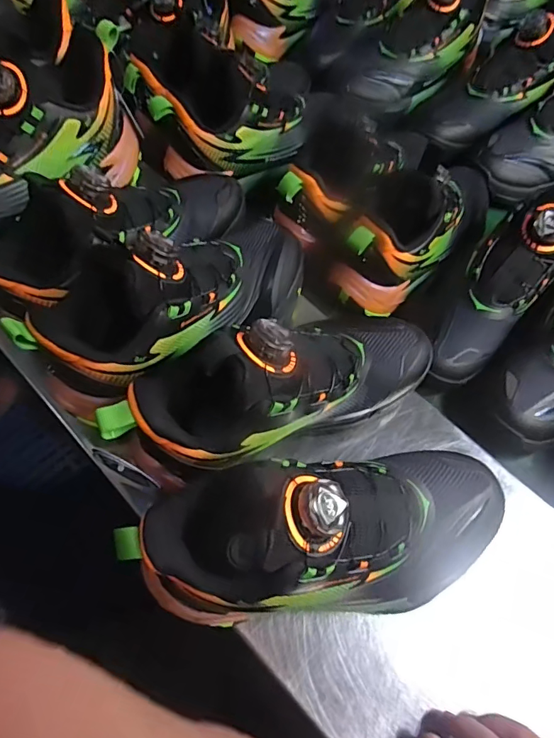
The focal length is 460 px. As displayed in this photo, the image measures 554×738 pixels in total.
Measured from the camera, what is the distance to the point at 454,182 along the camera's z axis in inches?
18.60

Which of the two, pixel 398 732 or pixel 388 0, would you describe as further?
pixel 388 0

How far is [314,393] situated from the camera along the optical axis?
29.7 cm

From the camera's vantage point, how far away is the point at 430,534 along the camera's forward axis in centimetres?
28.9

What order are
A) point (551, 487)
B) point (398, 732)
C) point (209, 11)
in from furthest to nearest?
point (209, 11), point (551, 487), point (398, 732)

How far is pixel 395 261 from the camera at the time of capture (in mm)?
406

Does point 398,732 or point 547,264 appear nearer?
point 398,732

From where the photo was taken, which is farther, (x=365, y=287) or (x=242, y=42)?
(x=242, y=42)

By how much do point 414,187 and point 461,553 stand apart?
29.8 cm

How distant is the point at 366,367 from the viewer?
0.33m

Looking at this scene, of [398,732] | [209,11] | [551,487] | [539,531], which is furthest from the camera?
[209,11]

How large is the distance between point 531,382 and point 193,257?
29.1cm

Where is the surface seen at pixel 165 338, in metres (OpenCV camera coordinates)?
(-0.074, -0.020, 0.307)

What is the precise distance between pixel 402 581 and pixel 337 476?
86 millimetres

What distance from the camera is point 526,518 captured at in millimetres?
365

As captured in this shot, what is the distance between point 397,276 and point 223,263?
16.7cm

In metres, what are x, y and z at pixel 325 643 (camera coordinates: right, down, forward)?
(0.033, 0.185, 0.304)

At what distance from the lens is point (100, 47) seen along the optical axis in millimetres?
410

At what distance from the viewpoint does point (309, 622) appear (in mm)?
309

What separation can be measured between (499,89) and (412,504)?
0.53 m

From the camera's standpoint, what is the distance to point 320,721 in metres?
0.28

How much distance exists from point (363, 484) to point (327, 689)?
0.464ft

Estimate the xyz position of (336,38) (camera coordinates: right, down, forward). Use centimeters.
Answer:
(8.0, -44.3, 63.1)
